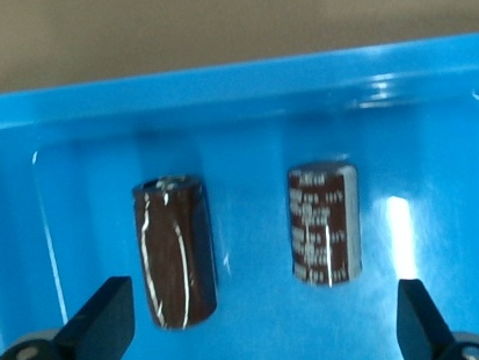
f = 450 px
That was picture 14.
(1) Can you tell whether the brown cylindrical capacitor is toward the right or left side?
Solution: right
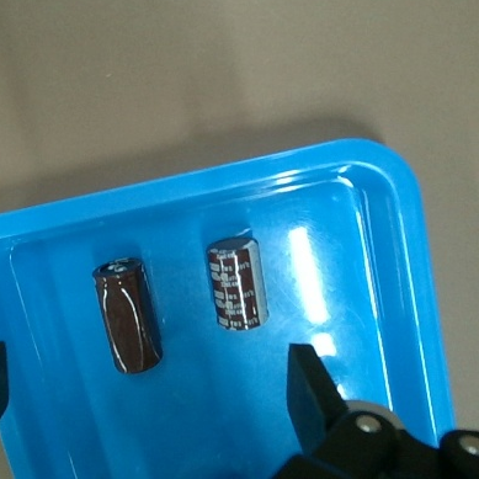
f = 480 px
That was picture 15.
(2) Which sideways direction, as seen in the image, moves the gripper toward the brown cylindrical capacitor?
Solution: left
